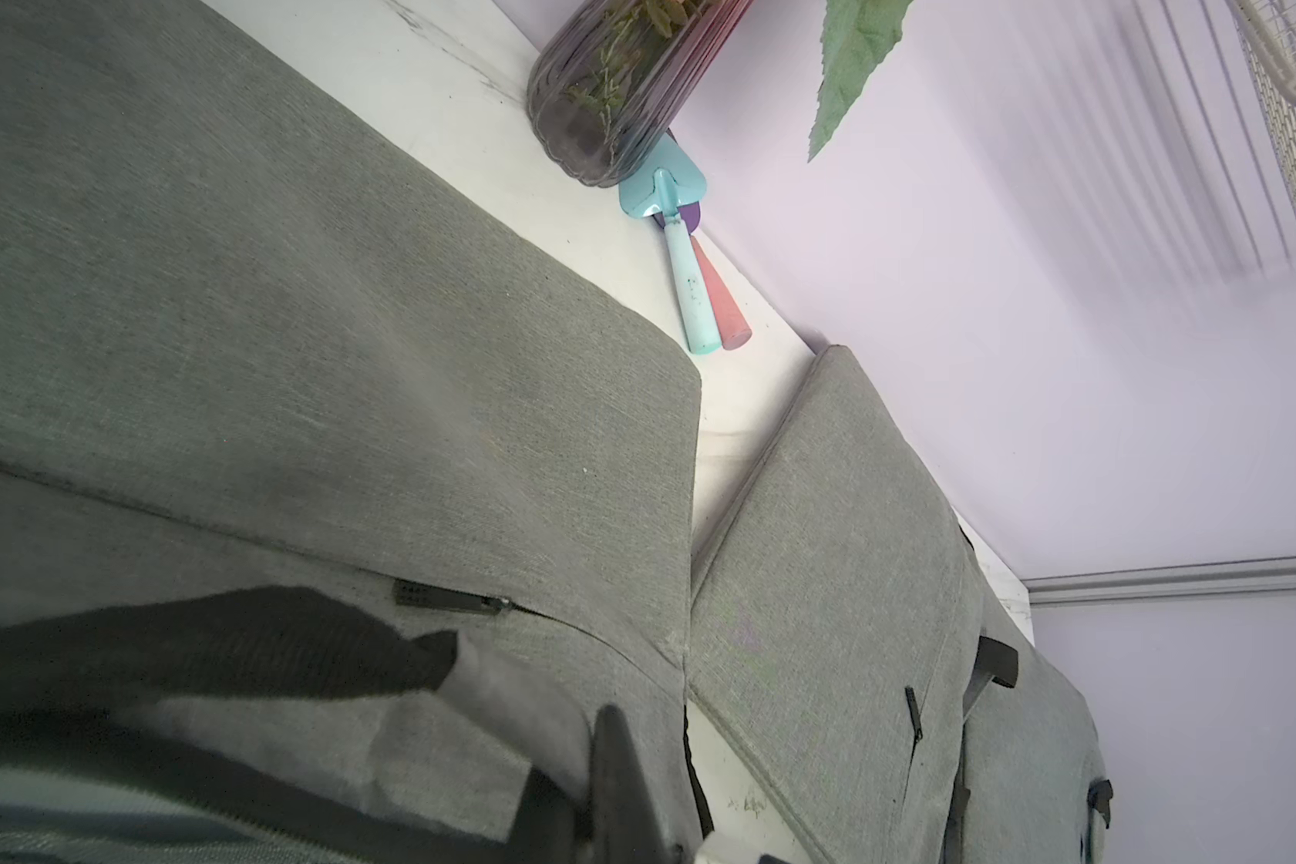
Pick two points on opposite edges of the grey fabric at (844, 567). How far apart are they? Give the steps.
Actual span ≈ 37.5 cm
Edges: (793, 828), (878, 396)
Apparent span = sqrt((878 - 793)^2 + (828 - 396)^2) = 440 px
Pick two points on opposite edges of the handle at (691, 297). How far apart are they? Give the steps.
Actual span ≈ 11.3 cm
Edges: (671, 215), (706, 353)
Apparent span = sqrt((706 - 671)^2 + (353 - 215)^2) = 142 px
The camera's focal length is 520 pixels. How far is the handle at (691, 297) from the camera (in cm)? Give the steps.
Distance = focal length * actual span / apparent span = 520 * 11.3 / 142 = 41.4 cm
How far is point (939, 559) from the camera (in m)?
0.484
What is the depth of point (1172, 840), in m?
0.573
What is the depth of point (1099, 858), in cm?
52.2
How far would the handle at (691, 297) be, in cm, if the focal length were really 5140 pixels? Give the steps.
Distance = focal length * actual span / apparent span = 5140 * 11.3 / 142 = 409.0 cm
